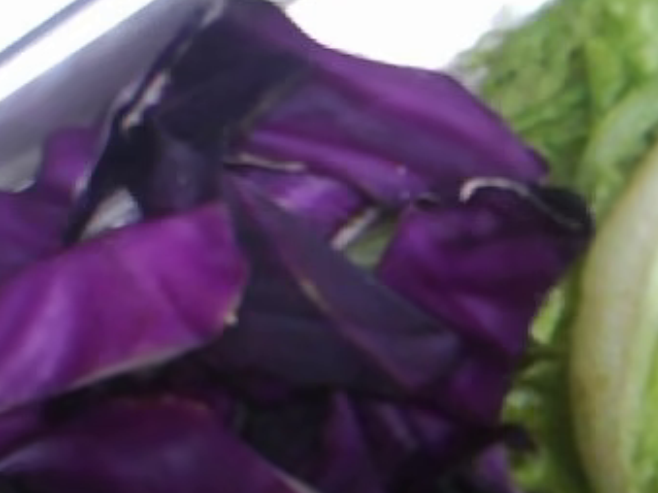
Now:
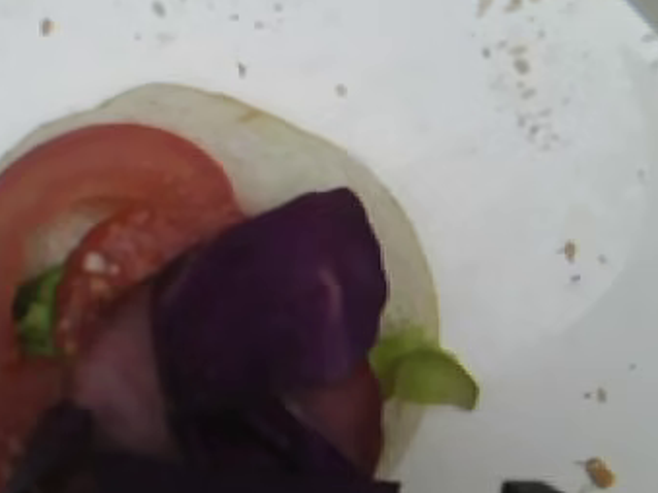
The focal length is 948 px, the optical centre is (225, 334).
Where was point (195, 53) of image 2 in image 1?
out of view
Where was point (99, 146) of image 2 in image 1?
out of view
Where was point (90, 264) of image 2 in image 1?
out of view
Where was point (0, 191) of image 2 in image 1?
out of view
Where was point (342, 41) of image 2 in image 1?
out of view
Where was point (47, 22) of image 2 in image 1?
out of view
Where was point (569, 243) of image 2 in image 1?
out of view
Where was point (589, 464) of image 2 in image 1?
out of view
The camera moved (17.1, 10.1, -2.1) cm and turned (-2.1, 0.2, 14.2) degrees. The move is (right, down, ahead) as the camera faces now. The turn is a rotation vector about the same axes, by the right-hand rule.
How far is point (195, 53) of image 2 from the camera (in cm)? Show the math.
Match in image 1: out of view, so can't triangulate
Depth ~ 17.9 cm
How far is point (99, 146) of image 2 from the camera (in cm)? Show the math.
Match in image 1: out of view, so can't triangulate
Depth ~ 15.6 cm
